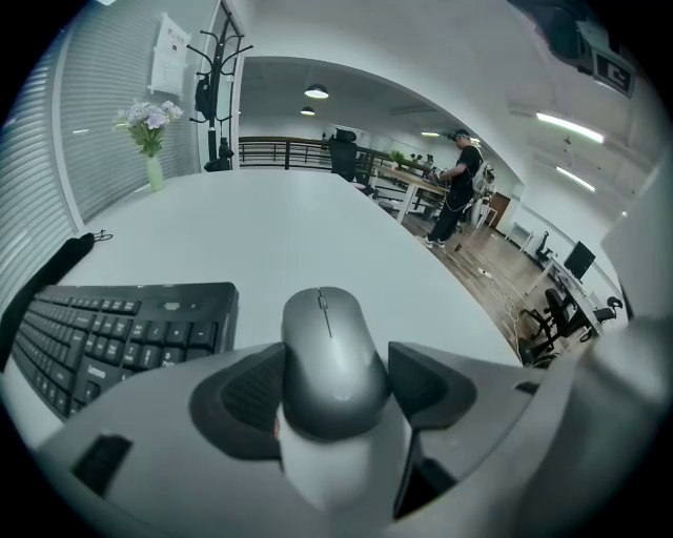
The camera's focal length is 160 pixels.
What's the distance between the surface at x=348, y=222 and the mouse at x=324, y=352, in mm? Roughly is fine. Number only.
261
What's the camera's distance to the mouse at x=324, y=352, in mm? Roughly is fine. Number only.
79
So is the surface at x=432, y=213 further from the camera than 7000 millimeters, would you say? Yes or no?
no
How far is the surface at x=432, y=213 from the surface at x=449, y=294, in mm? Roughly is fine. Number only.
3396
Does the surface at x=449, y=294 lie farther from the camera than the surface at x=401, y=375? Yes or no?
yes
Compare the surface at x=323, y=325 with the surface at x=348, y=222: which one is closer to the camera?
surface at x=323, y=325
